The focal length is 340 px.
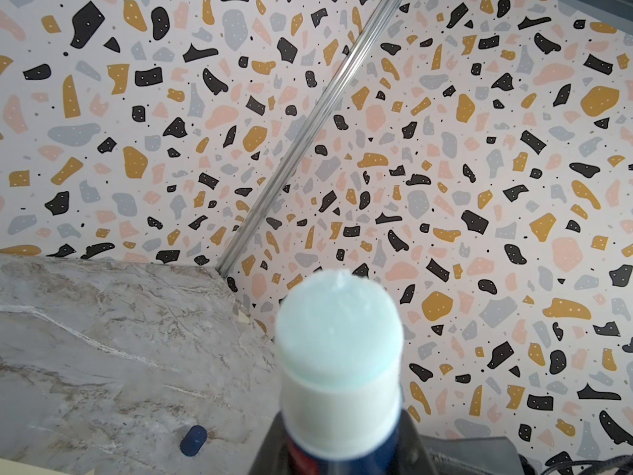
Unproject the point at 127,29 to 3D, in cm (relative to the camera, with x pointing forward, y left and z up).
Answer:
(51.9, 26.9, 28.1)

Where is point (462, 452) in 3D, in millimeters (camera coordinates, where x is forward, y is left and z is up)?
(135, -61, -83)

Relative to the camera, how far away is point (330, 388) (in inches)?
2.23

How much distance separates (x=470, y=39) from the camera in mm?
731

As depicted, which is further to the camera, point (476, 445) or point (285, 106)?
point (285, 106)

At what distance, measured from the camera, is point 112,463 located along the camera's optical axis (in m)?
0.40

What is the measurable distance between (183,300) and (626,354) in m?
0.84

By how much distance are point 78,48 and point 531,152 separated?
30.92 inches

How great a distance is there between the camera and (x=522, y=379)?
614 mm

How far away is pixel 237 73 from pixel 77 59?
0.824ft

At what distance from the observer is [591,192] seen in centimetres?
60.5

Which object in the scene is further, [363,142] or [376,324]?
[363,142]

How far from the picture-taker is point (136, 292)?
2.168 ft

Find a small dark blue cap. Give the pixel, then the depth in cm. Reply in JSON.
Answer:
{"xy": [192, 440], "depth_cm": 45.8}

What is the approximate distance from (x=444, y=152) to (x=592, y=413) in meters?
0.54

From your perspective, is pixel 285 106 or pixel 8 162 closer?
pixel 8 162

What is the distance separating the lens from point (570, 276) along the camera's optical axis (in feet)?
1.98

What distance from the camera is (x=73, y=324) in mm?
524
